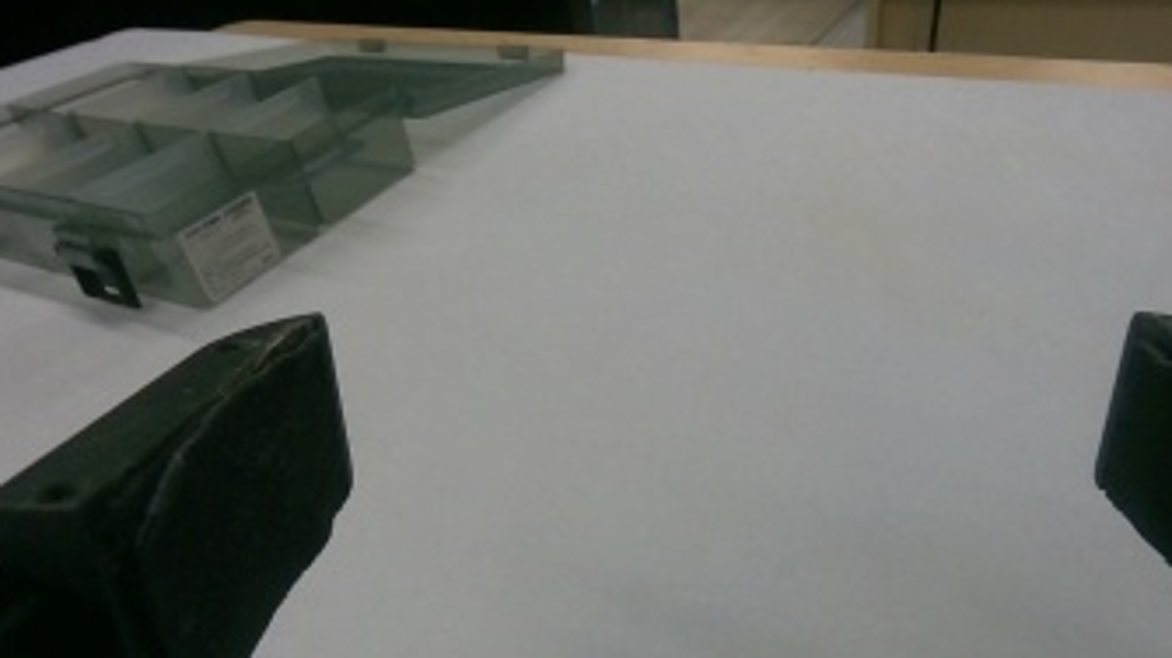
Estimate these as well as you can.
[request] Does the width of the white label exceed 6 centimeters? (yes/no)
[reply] No.
